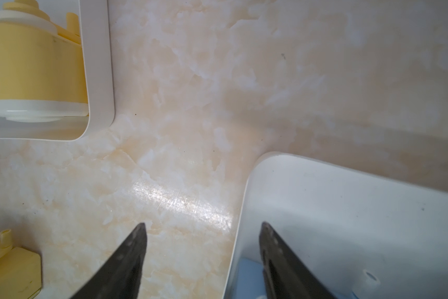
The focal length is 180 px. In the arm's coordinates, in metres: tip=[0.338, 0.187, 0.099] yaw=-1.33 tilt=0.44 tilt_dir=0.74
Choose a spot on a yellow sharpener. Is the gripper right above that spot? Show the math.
Yellow sharpener: pixel (0, 270)
Spot straight below the gripper: (223, 182)
Offset right in the picture: about -0.272 m
Offset up in the picture: about -0.115 m
Picture right, in the arm's axes = (cos(yaw), sin(yaw)) = (cos(-1.33), sin(-1.33)) = (0.238, -0.971)
Picture up, in the arm's axes = (-sin(yaw), cos(yaw)) = (0.971, 0.238)
Move = offset right * picture right + offset up * picture up = -0.272 * (0.238, -0.971) + (-0.115) * (0.971, 0.238) = (-0.176, 0.237) m
New position = tip + move = (0.338, 0.187) + (-0.176, 0.237) = (0.162, 0.424) m
Length of the move = sqrt((-0.176)^2 + 0.237^2) = 0.295 m
Lined up (within 0.02 m)? 0.295 >= 0.02, so no
